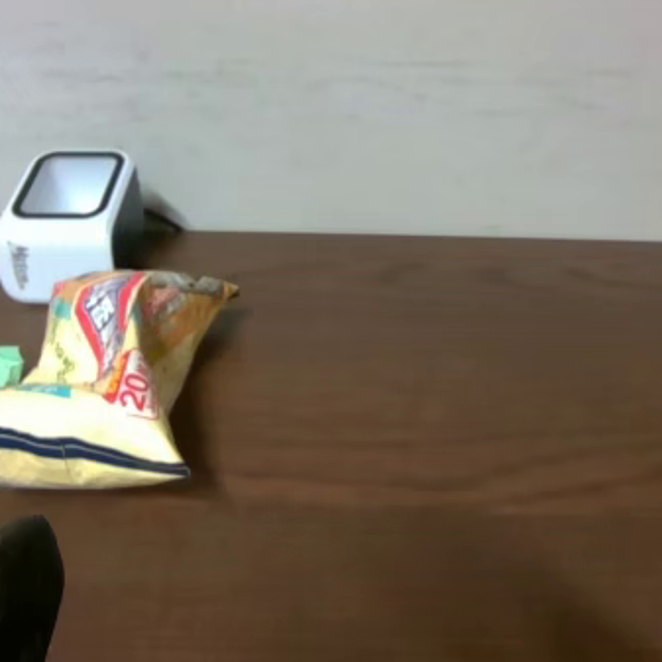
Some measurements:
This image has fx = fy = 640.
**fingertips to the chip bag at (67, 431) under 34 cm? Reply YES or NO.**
YES

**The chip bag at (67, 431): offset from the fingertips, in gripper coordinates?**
left: 14.0 cm / down: 8.6 cm / forward: 17.2 cm

